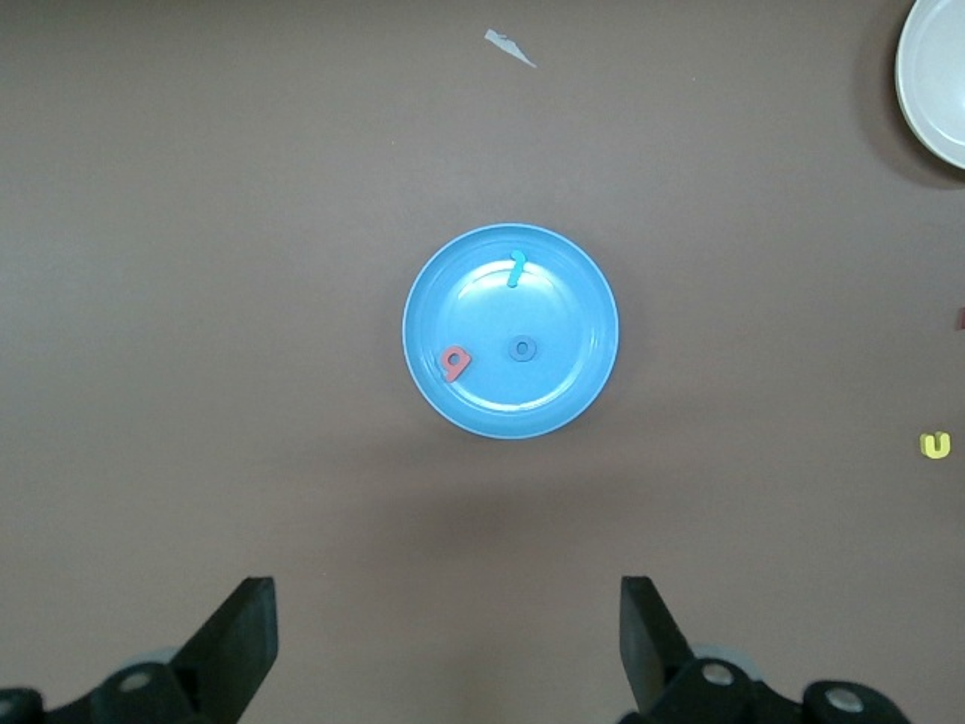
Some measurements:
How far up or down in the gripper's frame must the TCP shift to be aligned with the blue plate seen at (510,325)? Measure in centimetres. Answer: 6.9cm up.
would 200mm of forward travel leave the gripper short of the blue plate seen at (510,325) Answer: Yes.
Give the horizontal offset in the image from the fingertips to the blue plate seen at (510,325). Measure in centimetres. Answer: 3.1cm to the right.
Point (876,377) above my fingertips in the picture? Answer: Yes.
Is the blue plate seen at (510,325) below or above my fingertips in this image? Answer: Above.
